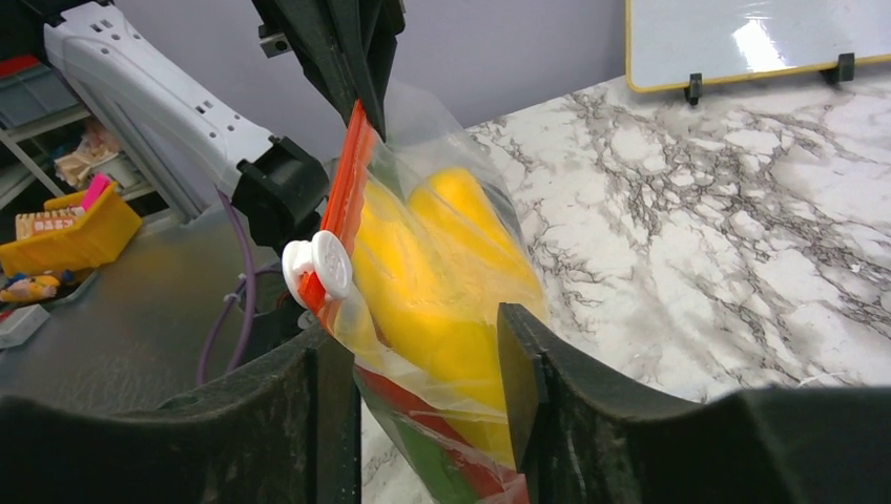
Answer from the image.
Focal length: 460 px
(1) Along the gripper's pointing direction, how far is the fingertip plane from the bag at column 441, row 263, in inches? Round it.
Solution: Approx. 1 inch.
